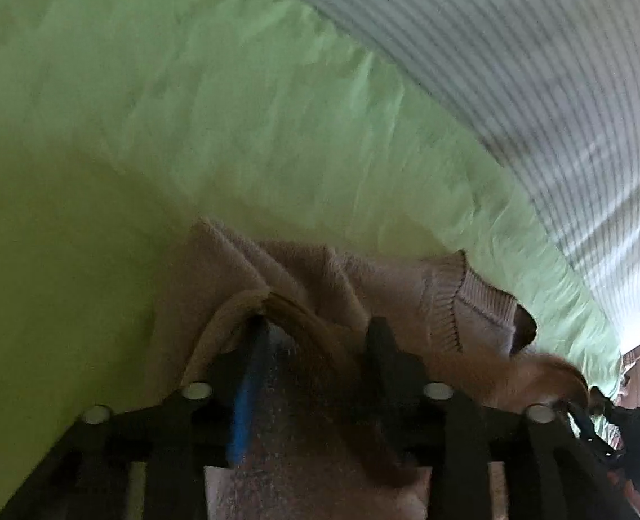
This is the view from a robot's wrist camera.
Q: the depth at the spot at pixel (287, 77) (meters)?
A: 0.166
Q: Tell me how far into the scene the spot at pixel (324, 176) sits, measured from the camera. Answer in meters.
A: 0.177
Q: What's nearer the camera in this picture, the spot at pixel (271, 2) or the spot at pixel (155, 110)?
A: spot at pixel (155, 110)
Q: From where this photo was taken, how far away is the spot at pixel (178, 90) (meters)?
A: 0.132
Q: What's the camera's distance to the spot at pixel (192, 178) (meters)?
A: 0.137
Q: How far is the spot at pixel (48, 53) from me, looking through this camera (meters)?
A: 0.095
Q: How far do you reckon the spot at pixel (271, 2) is from the spot at pixel (178, 90) (meters)?
A: 0.087
